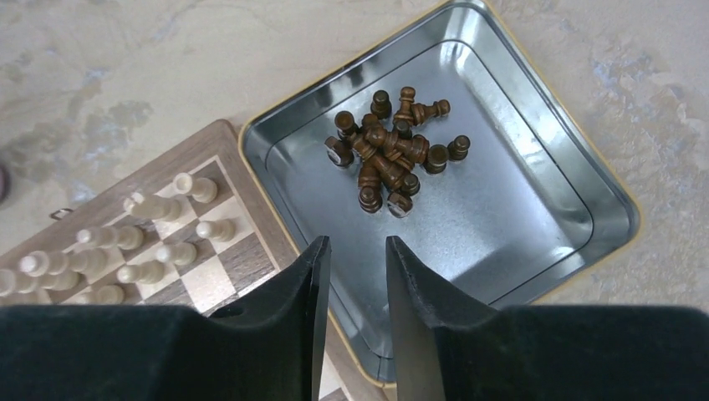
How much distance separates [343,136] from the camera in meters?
0.253

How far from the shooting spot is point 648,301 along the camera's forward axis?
24.5cm

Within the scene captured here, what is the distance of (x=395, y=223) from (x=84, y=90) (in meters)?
0.283

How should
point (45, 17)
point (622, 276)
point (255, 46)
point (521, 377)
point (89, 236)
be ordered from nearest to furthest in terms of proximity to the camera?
point (521, 377) < point (89, 236) < point (622, 276) < point (255, 46) < point (45, 17)

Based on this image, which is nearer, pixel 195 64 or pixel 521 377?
pixel 521 377

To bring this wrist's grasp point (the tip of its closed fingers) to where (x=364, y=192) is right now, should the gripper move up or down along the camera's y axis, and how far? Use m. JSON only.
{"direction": "up", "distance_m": 0.025}

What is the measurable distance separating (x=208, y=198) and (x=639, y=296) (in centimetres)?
30.2

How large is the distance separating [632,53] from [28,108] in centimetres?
48.5

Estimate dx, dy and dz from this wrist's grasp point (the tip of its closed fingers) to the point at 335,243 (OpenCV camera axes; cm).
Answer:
(-1.7, 1.2, 11.4)

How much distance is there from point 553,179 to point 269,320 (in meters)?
0.247

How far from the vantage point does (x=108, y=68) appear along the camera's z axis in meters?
0.302

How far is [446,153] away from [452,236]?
0.204 feet

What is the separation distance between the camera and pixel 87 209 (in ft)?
0.857

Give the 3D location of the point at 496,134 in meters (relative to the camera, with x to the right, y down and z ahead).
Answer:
(0.098, -0.052, 0.263)

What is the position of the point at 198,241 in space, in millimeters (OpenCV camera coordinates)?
(-113, 24, 250)

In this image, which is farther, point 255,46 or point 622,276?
point 255,46

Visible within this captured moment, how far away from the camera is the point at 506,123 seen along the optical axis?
0.862 feet

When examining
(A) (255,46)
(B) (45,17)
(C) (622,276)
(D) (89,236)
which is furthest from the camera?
(B) (45,17)

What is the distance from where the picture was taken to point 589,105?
26.4cm

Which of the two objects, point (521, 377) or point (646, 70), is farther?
point (646, 70)

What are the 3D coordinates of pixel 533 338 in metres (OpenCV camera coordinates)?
(0.015, 0.012, 0.032)

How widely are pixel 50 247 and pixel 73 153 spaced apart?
3.28 inches

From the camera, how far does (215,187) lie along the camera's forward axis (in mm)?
251

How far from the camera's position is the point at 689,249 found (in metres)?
0.247

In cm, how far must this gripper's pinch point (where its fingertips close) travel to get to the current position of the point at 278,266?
11.0

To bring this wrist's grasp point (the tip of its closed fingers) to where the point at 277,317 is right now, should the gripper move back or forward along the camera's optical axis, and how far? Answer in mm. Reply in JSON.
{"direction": "back", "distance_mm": 83}

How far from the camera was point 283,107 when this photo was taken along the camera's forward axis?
232mm
